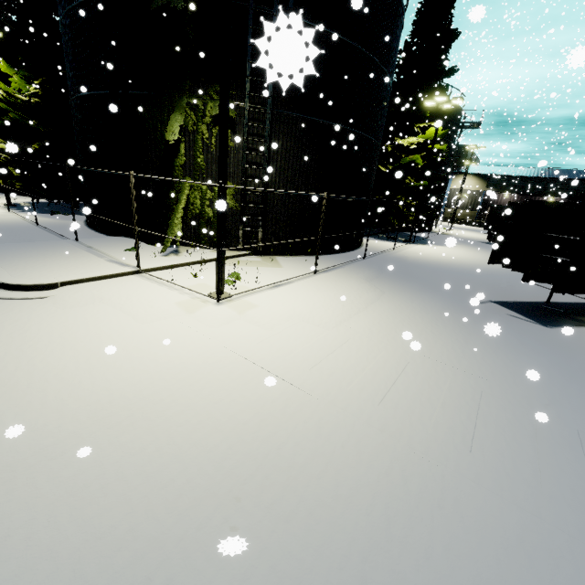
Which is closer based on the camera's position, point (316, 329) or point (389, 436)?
point (389, 436)

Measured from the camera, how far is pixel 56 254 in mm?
10172

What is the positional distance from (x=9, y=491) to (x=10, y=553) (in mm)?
708

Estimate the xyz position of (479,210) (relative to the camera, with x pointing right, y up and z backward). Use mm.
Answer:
(33910, 14841, -53062)

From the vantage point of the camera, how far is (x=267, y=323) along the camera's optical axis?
289 inches

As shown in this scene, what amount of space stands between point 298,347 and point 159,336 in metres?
3.02

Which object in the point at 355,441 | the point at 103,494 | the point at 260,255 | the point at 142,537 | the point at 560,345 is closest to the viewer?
the point at 142,537

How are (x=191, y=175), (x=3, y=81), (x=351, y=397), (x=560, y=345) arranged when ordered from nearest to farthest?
1. (x=351, y=397)
2. (x=560, y=345)
3. (x=191, y=175)
4. (x=3, y=81)

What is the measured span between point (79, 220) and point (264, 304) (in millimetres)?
15592

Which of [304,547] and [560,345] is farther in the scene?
[560,345]

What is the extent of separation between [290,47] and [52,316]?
8049 millimetres

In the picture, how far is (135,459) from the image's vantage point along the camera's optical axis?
3.58 meters

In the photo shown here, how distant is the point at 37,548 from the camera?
8.74 feet

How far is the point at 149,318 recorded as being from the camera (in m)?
6.96

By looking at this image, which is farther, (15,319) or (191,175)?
(191,175)

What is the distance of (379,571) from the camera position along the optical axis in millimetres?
2787

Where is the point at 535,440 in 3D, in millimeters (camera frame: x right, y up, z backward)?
(3834, -2332, -4621)

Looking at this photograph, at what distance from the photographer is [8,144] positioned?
480 centimetres

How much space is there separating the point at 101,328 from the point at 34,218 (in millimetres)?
15235

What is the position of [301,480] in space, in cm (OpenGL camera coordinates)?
(11, -229, -356)

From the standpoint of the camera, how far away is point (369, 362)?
6242mm

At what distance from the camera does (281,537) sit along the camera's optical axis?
117 inches

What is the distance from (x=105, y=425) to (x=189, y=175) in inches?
426
